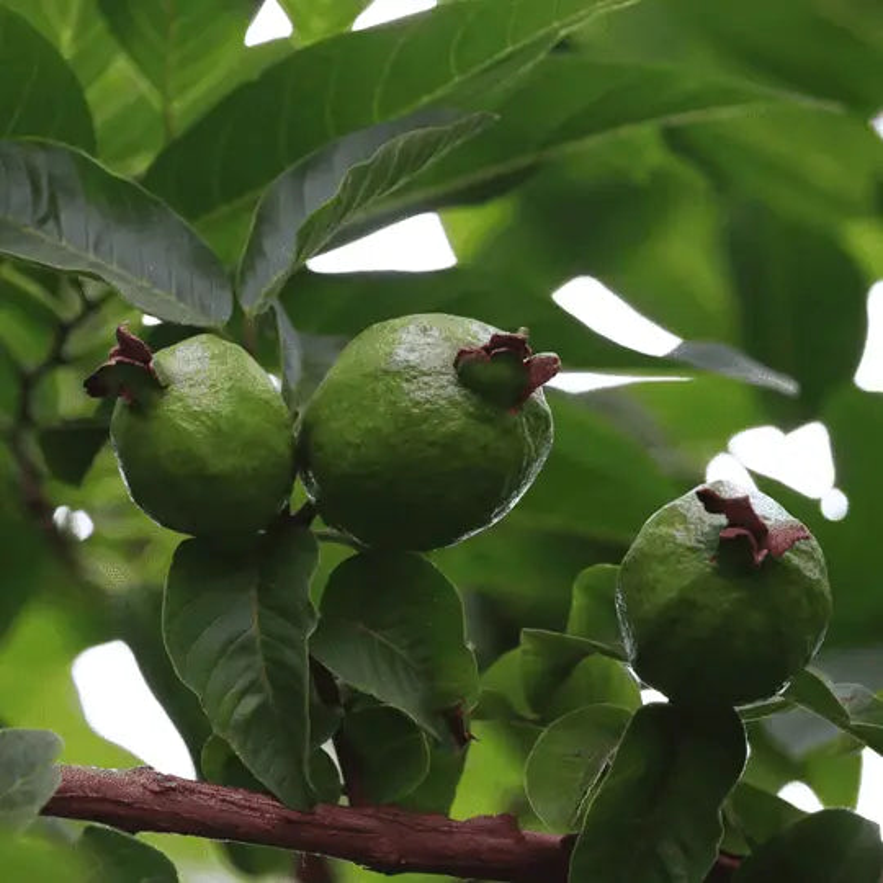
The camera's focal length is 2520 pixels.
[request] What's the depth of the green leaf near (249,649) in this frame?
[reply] Around 559 mm.
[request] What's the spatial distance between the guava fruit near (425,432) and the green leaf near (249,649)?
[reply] Around 62 mm.
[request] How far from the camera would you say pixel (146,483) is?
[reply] Around 565 mm.
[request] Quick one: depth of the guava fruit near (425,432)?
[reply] Around 564 mm.
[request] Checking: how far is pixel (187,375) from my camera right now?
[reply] Around 568 mm.
